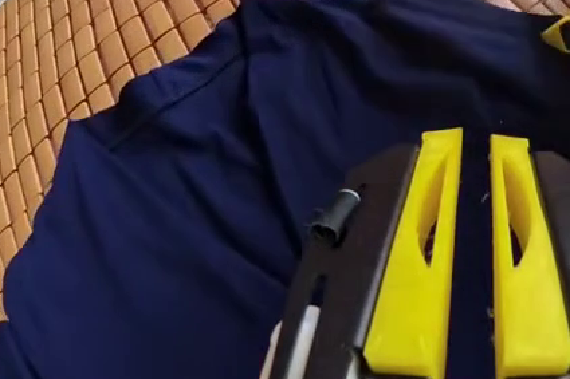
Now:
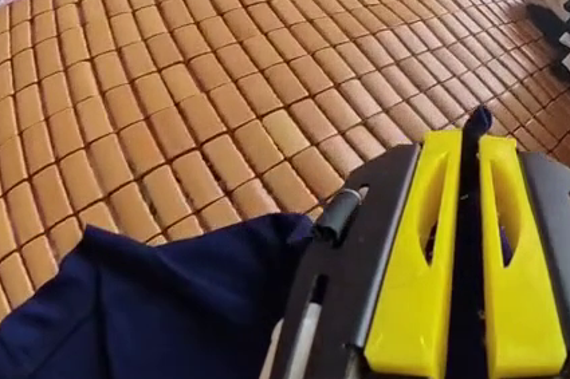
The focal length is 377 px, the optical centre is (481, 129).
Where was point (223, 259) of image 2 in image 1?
[349, 1]
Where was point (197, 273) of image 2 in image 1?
[329, 10]
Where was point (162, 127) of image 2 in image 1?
out of view
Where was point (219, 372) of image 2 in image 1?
[340, 77]
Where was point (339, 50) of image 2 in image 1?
out of view
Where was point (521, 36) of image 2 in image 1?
out of view
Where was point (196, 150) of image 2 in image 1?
out of view
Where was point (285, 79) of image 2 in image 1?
out of view
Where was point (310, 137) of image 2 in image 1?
out of view
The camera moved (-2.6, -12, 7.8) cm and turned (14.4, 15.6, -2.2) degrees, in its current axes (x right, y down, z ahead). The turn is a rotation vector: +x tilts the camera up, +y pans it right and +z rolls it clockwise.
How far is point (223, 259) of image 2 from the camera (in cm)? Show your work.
In image 1: (349, 1)
Lens distortion: too large to triangulate
Estimated depth ≈ 19.3 cm
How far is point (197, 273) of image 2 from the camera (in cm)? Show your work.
In image 1: (329, 10)
Lens distortion: too large to triangulate
Estimated depth ≈ 17.9 cm
